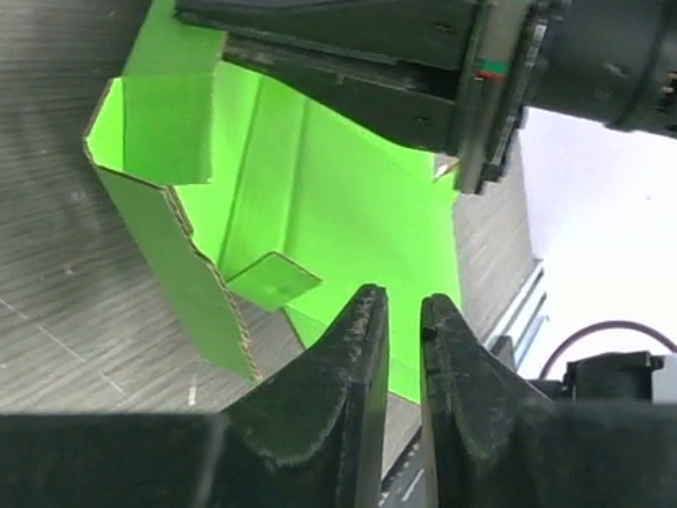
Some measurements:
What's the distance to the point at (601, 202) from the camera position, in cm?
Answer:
About 77.0 centimeters.
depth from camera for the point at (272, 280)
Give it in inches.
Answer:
Estimated at 9.1 inches.
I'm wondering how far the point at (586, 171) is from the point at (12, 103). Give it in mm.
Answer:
Looks like 673 millimeters.
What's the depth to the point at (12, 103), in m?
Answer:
Close to 0.203 meters.
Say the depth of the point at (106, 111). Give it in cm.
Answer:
Somewhere near 16.7 centimeters.
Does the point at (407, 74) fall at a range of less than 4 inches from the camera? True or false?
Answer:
false
